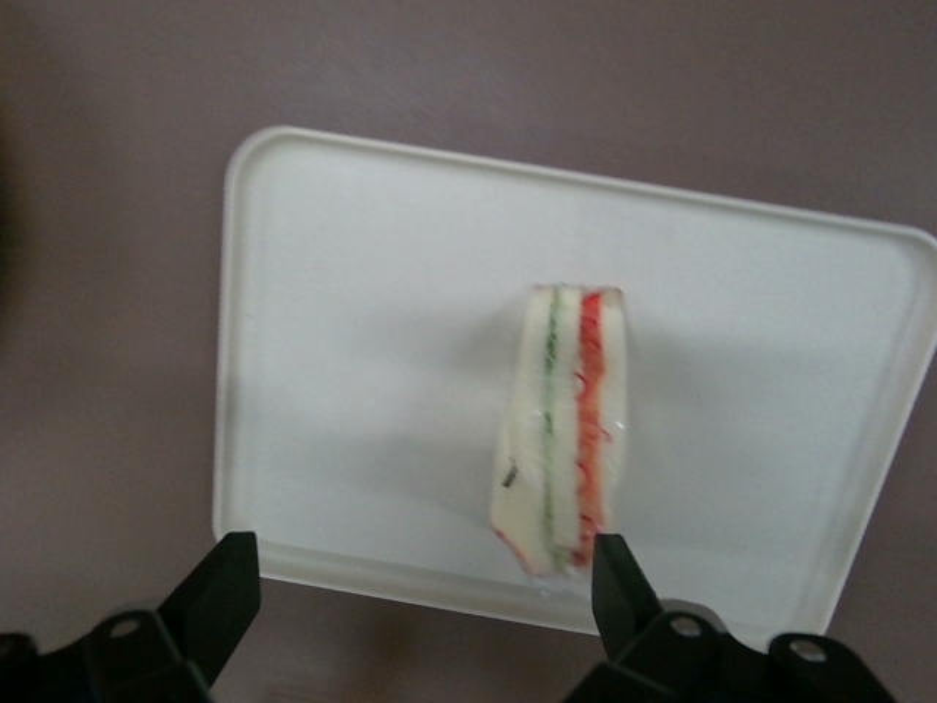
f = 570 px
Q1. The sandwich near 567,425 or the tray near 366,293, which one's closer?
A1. sandwich

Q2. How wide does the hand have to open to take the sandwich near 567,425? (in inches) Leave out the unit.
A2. 2.3

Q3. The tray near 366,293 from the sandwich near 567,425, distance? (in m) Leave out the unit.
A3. 0.134

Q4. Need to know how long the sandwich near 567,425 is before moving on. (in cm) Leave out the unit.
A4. 14.6

